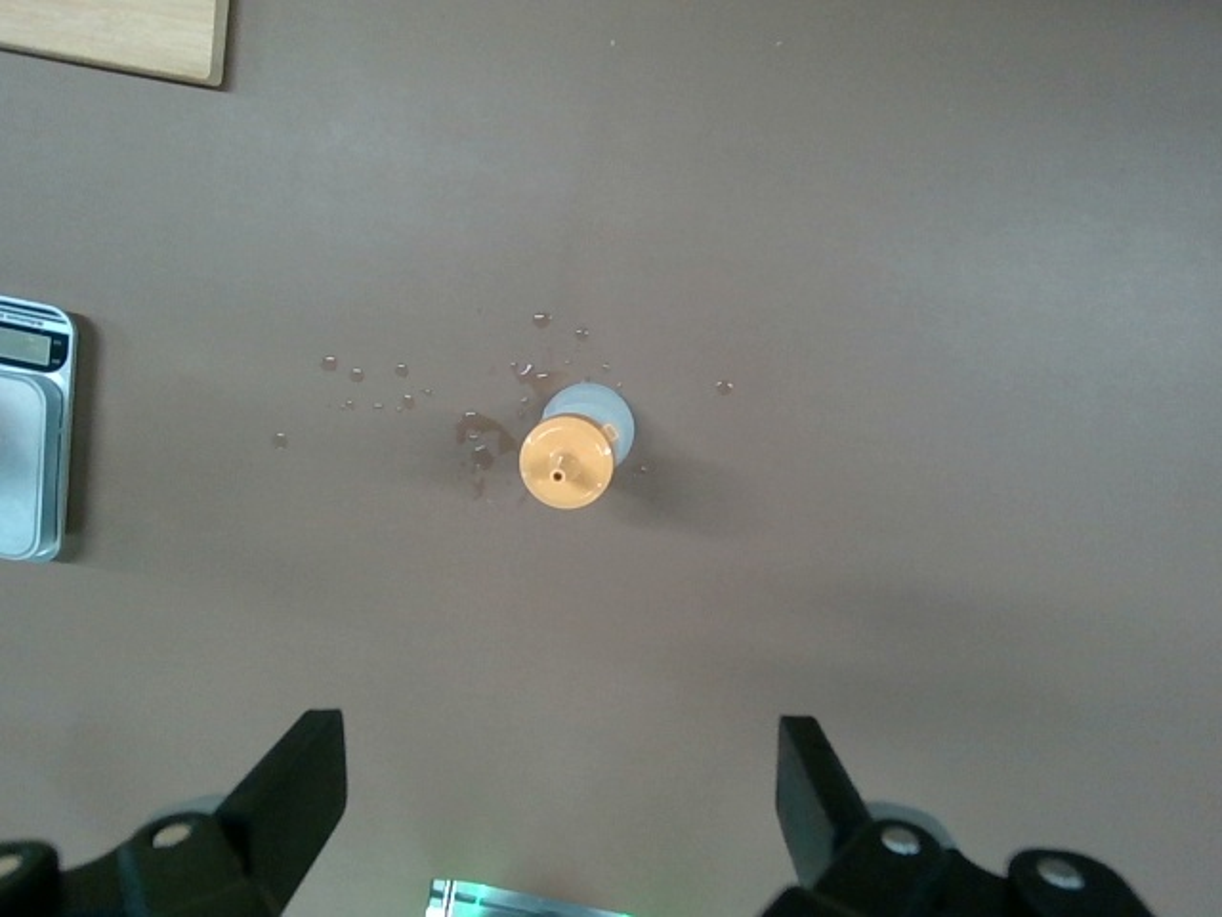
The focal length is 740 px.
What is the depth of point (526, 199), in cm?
54.3
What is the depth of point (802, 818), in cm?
13.0
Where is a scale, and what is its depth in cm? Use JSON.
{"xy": [35, 333], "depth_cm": 55.4}
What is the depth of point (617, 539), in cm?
58.5
